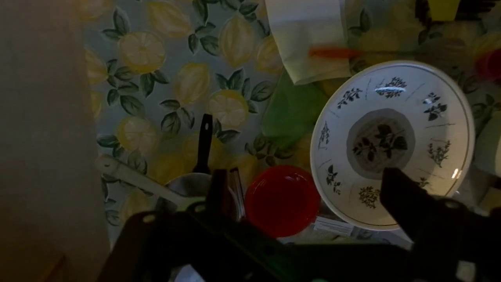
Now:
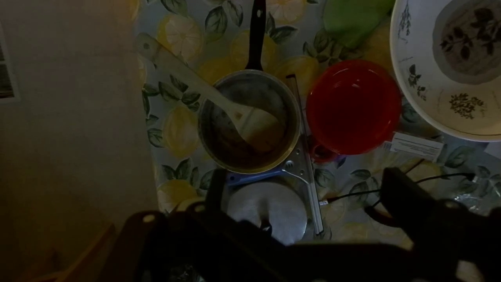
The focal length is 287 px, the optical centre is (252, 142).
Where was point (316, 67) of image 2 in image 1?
[256, 162]
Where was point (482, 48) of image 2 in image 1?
[383, 153]
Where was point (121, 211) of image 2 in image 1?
[74, 241]
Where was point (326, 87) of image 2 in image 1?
[262, 184]
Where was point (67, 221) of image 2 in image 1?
[14, 253]
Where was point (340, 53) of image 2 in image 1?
[275, 152]
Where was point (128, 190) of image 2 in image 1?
[82, 221]
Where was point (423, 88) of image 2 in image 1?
[339, 183]
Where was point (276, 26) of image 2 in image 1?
[222, 129]
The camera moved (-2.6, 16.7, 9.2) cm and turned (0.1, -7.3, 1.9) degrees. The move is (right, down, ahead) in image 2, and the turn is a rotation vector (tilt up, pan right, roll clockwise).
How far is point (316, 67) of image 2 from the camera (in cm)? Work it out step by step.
In image 1: (256, 162)
Lens distortion: small
Without the rotation = (256, 162) rotated by (-0.1, 7.3, -1.9) degrees = (294, 162)
Shift in y = 162 - 67 = 95 px
Pixels from centre = 162 - 142 = 20 px
Depth = (focal length · move down - pixels from centre · move ahead) / shift = (287 · 16.7 - 20 · 9.2) / 95 = (4792.9 - 184) / 95 = 4608.9 / 95 = 48.5 cm
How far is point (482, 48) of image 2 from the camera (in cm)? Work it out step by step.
In image 1: (383, 153)
Lens distortion: small
Without the rotation = (383, 153) rotated by (-0.1, 7.3, -1.9) degrees = (431, 149)
Shift in y = 149 - 48 = 101 px
Pixels from centre = 149 - 142 = 7 px
Depth = (focal length · move down - pixels from centre · move ahead) / shift = (287 · 16.7 - 7 · 9.2) / 101 = (4792.9 - 64.4) / 101 = 4728.5 / 101 = 46.8 cm
